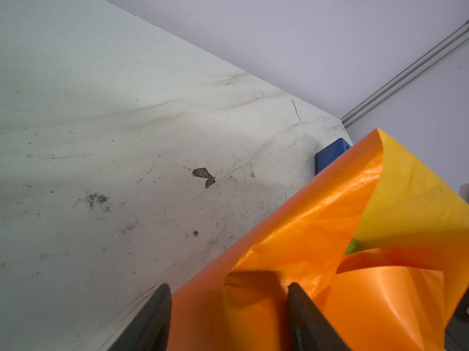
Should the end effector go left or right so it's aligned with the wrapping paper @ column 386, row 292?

right

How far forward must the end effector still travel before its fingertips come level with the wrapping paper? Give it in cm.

0.9

